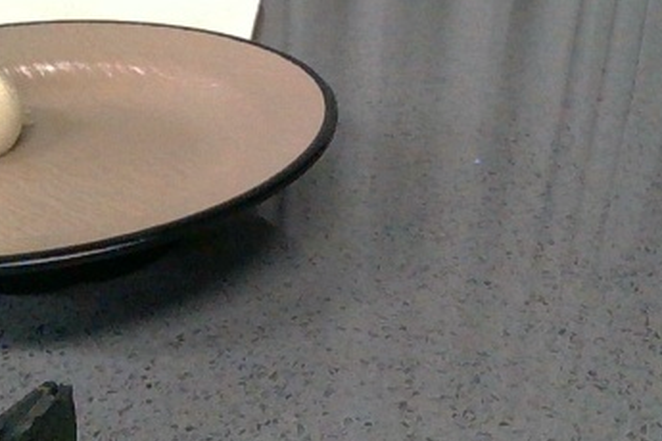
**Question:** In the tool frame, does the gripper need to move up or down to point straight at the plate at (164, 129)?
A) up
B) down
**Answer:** B)

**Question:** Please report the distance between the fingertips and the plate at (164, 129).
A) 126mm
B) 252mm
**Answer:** B)

